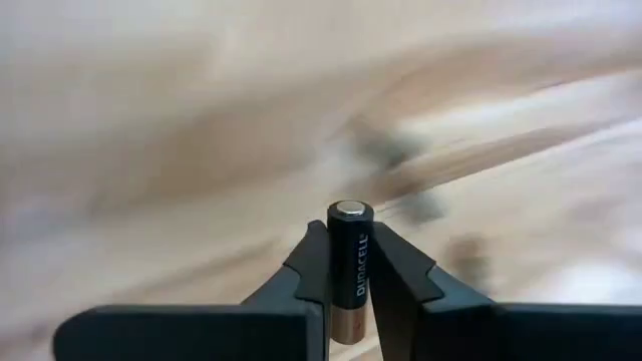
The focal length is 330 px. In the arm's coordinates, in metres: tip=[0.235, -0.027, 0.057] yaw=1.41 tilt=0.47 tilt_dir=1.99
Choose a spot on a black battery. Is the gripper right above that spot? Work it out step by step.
Black battery: at (349, 263)
Where the gripper would land: (287, 205)
Error right in the picture ≈ -0.008 m, after correcting for the viewing angle (in raw pixels, the point is right of the landing spot)
Error up in the picture ≈ -0.003 m
Picture right, in the arm's axes = (cos(yaw), sin(yaw)) = (cos(1.41), sin(1.41)) = (0.160, 0.987)
Picture up, in the arm's axes = (-sin(yaw), cos(yaw)) = (-0.987, 0.160)
Move = error right · picture right + error up · picture up = -0.008 · (0.160, 0.987) + (-0.003) · (-0.987, 0.160) = (0.002, -0.008) m
New position = tip + move = (0.235, -0.027) + (0.002, -0.008) = (0.237, -0.035) m
Distance to move = √(0.002² + (-0.008)²) = 0.008 m
Lined up (within 0.02 m)? 0.008 < 0.02, so yes
